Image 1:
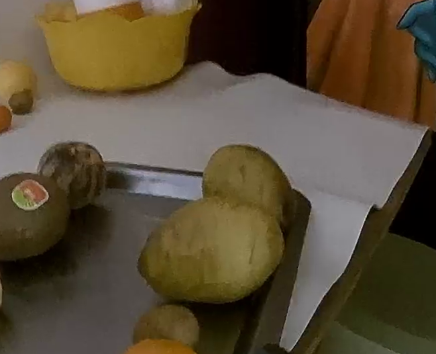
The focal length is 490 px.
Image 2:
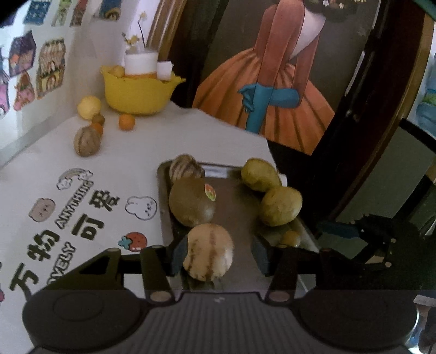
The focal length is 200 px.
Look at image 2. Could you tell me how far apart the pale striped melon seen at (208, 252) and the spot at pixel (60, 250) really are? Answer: 0.153 m
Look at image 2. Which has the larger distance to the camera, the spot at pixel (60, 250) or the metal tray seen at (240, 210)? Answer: The metal tray seen at (240, 210)
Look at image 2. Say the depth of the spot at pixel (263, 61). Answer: 0.661 m
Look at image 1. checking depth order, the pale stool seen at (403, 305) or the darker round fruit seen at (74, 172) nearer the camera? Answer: The darker round fruit
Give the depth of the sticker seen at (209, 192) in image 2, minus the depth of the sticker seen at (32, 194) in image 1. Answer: -0.043 m
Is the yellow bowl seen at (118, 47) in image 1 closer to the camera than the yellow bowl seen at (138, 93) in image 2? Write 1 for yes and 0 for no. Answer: 0
